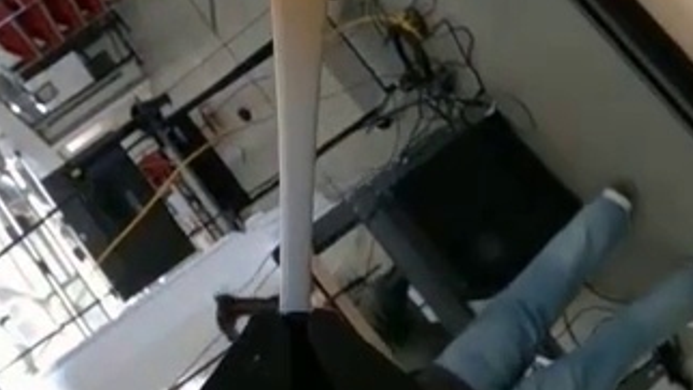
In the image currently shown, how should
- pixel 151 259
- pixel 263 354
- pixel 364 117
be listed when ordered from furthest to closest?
pixel 364 117 > pixel 151 259 > pixel 263 354

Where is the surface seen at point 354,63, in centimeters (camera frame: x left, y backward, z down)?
(-1.9, -306.0, -56.2)

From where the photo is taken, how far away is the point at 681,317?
7.485 feet

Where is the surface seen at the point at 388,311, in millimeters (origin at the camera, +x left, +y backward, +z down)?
(-154, -2787, 459)

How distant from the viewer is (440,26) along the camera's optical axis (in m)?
2.486

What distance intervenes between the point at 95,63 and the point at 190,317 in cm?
231.4

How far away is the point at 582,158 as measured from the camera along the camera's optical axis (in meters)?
2.324

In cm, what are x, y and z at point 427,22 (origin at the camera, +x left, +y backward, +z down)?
(-26.9, -253.5, -60.1)

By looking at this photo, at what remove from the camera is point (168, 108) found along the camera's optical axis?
9.089 feet

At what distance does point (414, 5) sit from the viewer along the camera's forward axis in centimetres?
256.6

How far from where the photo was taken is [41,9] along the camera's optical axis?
16.131ft

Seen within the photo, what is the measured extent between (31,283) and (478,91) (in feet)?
10.675

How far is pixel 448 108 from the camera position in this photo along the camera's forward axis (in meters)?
2.692

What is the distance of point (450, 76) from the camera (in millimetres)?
2605

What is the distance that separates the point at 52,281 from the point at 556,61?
3.565 m

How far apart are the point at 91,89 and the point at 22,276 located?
4.878 feet

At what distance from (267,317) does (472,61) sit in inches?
96.66

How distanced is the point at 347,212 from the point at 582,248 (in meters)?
0.804

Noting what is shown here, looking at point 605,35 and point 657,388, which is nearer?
point 605,35

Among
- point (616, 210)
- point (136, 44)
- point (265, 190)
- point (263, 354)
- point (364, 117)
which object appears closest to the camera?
point (263, 354)

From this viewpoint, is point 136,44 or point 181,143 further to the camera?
point 136,44

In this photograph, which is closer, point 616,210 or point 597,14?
point 597,14

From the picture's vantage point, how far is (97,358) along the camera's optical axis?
3511 millimetres
